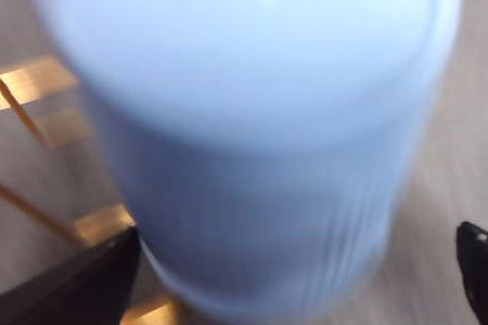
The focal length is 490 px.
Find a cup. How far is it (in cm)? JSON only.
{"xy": [259, 96], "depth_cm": 21.8}
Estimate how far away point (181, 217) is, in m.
0.199
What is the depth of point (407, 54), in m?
0.266
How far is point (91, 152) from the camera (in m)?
0.231
